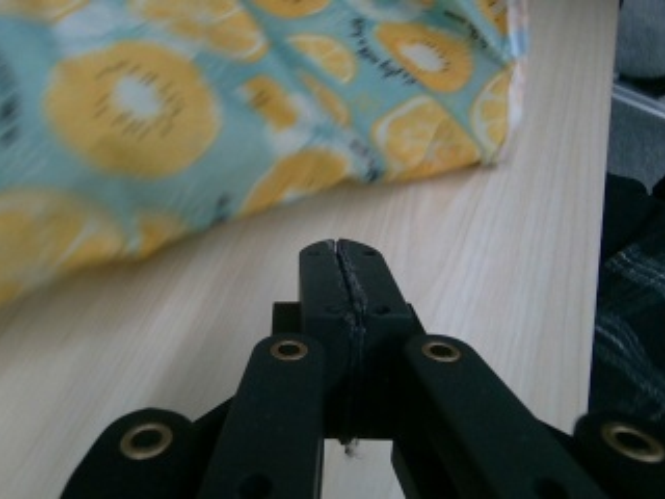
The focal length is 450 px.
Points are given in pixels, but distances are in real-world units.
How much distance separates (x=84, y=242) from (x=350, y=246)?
83 millimetres

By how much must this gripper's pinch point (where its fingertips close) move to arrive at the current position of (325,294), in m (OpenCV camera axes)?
(-0.003, 0.002, -0.024)

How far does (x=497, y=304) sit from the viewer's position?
0.172 metres

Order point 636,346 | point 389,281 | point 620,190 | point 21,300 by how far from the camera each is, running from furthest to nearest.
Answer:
point 620,190 → point 636,346 → point 21,300 → point 389,281

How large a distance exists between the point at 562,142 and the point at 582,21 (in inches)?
3.89

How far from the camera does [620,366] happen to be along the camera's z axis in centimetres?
21.8

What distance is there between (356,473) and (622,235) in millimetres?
224

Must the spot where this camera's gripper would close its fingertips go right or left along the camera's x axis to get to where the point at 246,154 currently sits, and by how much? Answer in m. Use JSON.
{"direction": "left", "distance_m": 0.030}

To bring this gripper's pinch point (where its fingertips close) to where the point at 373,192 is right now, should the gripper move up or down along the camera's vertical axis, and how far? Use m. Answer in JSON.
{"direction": "up", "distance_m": 0.029}

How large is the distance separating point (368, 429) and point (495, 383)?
29 mm

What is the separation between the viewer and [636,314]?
0.776ft

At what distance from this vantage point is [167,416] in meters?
0.060

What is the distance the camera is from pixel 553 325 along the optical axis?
0.570 ft

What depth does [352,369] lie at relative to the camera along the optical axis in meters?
0.083

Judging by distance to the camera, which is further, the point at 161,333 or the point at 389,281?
the point at 161,333

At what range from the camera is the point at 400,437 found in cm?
7.9

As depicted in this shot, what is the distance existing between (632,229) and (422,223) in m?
0.170

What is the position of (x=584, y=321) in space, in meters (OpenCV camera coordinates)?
(0.095, 0.027, 0.177)

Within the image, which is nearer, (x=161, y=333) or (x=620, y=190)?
(x=161, y=333)

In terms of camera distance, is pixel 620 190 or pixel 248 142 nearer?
pixel 248 142

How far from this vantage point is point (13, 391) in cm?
12.5

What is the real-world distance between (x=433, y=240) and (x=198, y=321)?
0.094 m

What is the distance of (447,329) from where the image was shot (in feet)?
0.537

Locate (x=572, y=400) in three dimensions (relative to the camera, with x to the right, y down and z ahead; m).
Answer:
(0.083, 0.052, 0.162)

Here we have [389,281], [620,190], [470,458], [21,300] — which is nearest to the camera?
[470,458]

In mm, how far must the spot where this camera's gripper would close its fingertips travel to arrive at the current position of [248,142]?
63

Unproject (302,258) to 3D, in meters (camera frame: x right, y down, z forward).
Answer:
(-0.007, 0.002, 0.107)
